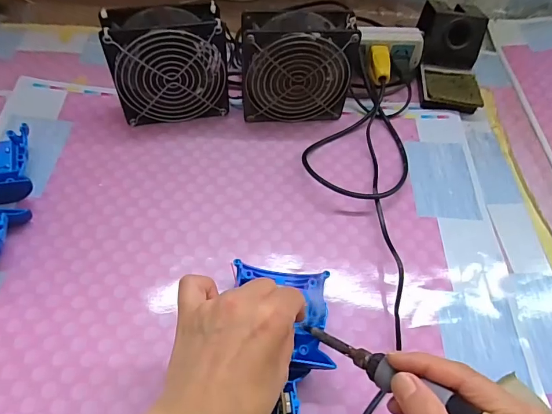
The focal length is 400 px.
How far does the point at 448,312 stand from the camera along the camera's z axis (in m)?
0.36

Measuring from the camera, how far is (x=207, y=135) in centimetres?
47.5

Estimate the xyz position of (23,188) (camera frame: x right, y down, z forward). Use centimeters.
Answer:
(-24.2, -1.8, 38.5)

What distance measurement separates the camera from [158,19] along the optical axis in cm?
40.7

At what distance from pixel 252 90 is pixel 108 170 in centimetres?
17.9

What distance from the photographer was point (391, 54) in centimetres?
52.9

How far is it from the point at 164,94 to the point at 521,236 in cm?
40.8

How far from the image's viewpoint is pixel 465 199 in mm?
439

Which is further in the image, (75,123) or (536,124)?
(536,124)

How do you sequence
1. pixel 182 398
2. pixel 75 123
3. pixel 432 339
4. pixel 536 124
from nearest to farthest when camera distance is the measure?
pixel 182 398
pixel 432 339
pixel 75 123
pixel 536 124

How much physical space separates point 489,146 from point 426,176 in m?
0.10

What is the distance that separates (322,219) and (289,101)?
0.15 m

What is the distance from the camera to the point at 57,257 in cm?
37.3

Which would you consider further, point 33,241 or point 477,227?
point 477,227

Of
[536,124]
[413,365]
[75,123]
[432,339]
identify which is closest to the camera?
[413,365]

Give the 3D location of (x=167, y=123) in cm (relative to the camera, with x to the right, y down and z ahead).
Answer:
(-13.0, -9.9, 48.0)

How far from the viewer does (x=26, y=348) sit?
1.068ft

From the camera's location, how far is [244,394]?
0.22 metres

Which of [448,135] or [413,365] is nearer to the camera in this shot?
[413,365]

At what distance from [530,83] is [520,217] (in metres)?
0.24

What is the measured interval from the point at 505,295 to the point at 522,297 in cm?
1.5

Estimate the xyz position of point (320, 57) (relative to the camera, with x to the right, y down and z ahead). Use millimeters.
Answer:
(46, -155, 420)

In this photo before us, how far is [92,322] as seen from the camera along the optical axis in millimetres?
341
